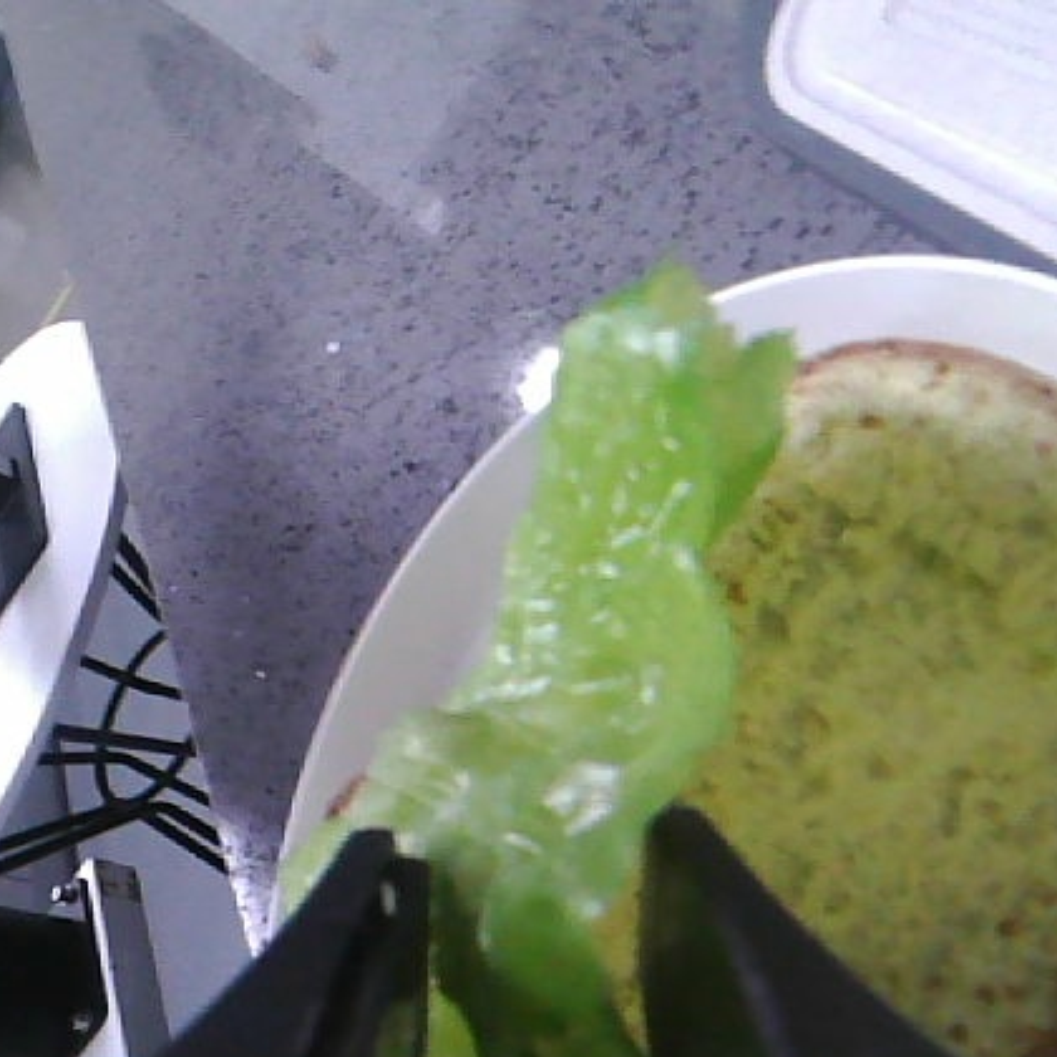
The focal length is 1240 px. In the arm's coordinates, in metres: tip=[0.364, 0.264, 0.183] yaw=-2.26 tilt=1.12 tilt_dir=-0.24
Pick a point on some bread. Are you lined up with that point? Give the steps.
Bread: at (1010, 766)
Going straight down, the gripper lands at: (534, 915)
Error right in the image ≈ 0.030 m
Error up in the image ≈ 0.021 m
Image right, in the arm's axes = (cos(yaw), sin(yaw)) = (cos(-2.26), sin(-2.26)) = (-0.636, -0.772)
Image up, in the arm's axes = (-sin(yaw), cos(yaw)) = (0.772, -0.636)
Move = error right × image right + error up × image up = 0.030 × (-0.636, -0.772) + 0.021 × (0.772, -0.636) = (-0.003, -0.037) m
New position = tip + move = (0.364, 0.264) + (-0.003, -0.037) = (0.361, 0.227) m
Length of the move = √((-0.003)² + (-0.037)²) = 0.037 m
Lined up (within 0.02 m)? 0.037 ≥ 0.02, so no
